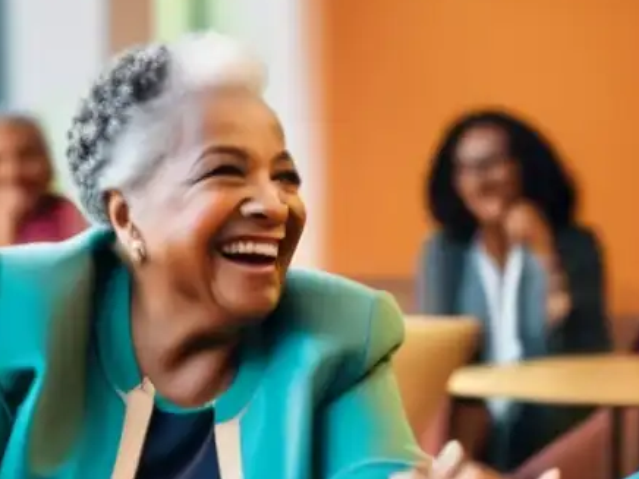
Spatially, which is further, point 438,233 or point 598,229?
point 598,229

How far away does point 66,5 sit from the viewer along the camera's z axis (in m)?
7.89

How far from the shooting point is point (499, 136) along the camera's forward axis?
221 inches

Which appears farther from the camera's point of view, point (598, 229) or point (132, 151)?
point (598, 229)

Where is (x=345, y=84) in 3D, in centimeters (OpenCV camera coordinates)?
(12, -75, 929)

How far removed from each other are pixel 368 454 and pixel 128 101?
0.43m

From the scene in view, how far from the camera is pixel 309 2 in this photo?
920cm

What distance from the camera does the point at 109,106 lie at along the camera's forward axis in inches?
76.4

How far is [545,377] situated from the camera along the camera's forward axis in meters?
4.72

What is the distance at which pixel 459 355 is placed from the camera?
108 inches

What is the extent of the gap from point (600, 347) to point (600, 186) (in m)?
3.18

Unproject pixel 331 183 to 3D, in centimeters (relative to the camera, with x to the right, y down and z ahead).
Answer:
(6, -27, 925)

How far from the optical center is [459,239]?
18.6 ft

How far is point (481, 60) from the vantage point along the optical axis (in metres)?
8.97

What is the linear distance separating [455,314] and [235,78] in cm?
368

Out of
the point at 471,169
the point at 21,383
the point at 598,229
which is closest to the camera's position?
the point at 21,383

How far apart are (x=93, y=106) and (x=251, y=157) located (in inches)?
7.6

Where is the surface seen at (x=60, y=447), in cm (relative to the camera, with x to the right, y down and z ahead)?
(-25, 20, 184)

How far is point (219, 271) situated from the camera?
1832 mm

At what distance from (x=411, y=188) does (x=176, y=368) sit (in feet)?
23.7

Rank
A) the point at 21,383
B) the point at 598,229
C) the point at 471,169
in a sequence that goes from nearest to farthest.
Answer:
the point at 21,383 → the point at 471,169 → the point at 598,229

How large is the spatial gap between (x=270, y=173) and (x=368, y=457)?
30 cm

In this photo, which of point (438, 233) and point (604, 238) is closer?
point (438, 233)
